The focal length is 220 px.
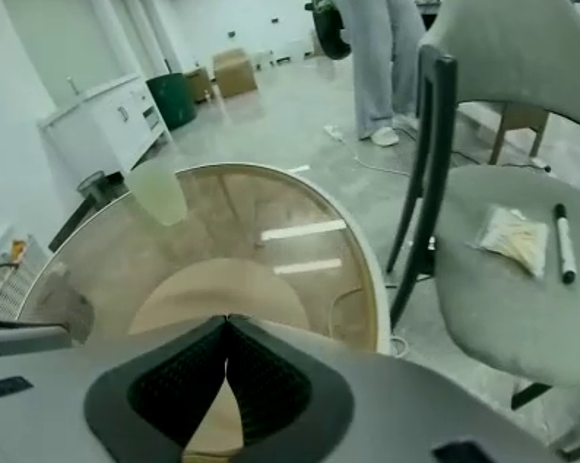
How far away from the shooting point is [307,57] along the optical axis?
4374mm

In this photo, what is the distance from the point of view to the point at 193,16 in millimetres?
3239

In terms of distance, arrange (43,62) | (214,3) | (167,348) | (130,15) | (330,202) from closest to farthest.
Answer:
1. (167,348)
2. (330,202)
3. (43,62)
4. (130,15)
5. (214,3)

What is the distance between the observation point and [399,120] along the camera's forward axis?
1.437m

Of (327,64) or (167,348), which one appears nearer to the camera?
(167,348)

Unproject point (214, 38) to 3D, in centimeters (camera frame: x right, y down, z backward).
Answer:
(-146.6, -437.1, -370.7)

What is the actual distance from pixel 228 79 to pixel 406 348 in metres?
3.479

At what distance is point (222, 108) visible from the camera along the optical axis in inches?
95.63

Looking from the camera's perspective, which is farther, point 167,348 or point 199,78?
point 199,78

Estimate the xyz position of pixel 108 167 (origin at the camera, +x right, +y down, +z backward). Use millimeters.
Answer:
(-1267, -447, -1180)

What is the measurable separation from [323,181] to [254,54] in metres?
4.858

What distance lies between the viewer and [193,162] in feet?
4.900

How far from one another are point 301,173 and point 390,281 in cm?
71.0

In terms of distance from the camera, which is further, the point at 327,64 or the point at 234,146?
the point at 327,64

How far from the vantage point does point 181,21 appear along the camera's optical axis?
3.213 m

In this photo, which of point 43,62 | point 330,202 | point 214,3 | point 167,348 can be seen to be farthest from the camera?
point 214,3

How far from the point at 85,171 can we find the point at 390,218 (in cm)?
194.4

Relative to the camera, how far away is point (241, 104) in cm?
241.0

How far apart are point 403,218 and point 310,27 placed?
225.76 inches

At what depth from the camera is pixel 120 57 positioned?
175.2 centimetres

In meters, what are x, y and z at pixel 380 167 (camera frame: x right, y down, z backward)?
(0.471, -0.315, -1.113)

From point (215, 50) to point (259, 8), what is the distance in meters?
1.408

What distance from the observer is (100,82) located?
59.28 inches
